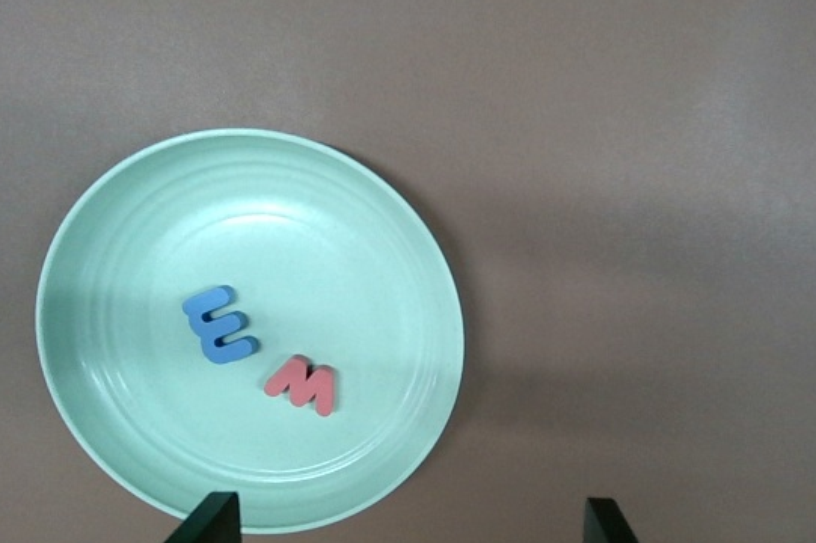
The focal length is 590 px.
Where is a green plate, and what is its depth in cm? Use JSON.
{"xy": [400, 225], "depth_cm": 27.7}
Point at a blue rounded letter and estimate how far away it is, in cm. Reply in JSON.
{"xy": [220, 326], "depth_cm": 29.0}
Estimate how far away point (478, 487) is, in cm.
33.0
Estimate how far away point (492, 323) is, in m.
0.31
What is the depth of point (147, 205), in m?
0.28
